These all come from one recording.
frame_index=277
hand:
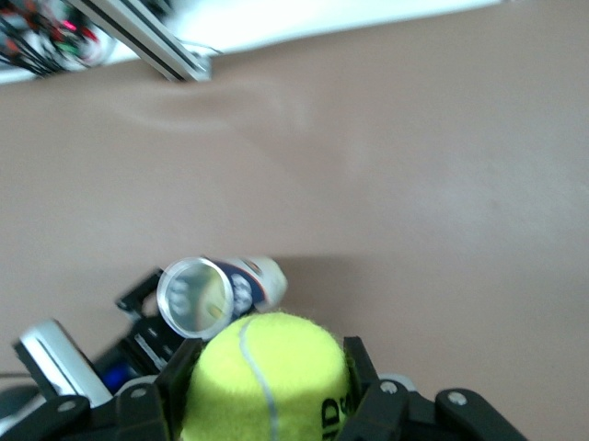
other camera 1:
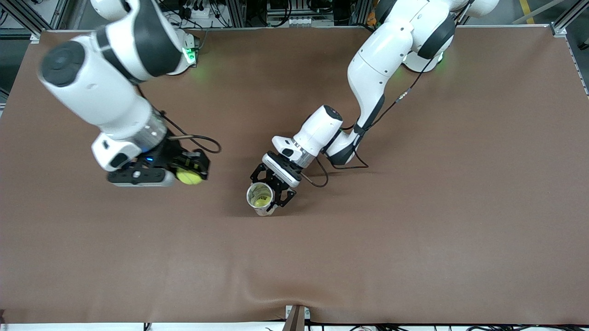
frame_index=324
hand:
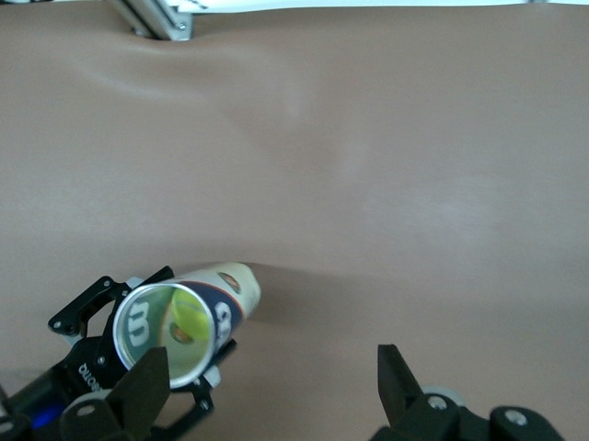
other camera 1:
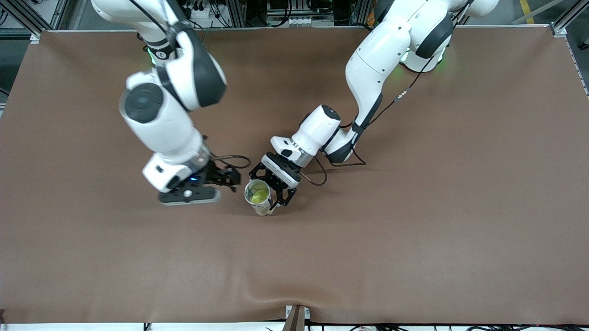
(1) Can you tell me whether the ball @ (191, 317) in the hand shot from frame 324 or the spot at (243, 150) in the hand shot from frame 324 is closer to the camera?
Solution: The ball @ (191, 317) in the hand shot from frame 324
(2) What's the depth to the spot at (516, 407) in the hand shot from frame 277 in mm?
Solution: 467 millimetres
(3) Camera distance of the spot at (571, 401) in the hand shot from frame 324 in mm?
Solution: 426 millimetres
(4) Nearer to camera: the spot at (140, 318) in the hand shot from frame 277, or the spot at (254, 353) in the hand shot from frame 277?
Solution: The spot at (254, 353) in the hand shot from frame 277
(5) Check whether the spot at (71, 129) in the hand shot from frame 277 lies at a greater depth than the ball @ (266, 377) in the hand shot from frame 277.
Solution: Yep
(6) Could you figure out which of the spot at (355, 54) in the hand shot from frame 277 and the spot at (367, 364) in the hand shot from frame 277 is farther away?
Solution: The spot at (355, 54) in the hand shot from frame 277
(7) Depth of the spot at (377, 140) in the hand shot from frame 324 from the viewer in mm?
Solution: 448 millimetres
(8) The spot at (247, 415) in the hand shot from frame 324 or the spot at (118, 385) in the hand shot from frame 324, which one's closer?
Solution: The spot at (118, 385) in the hand shot from frame 324
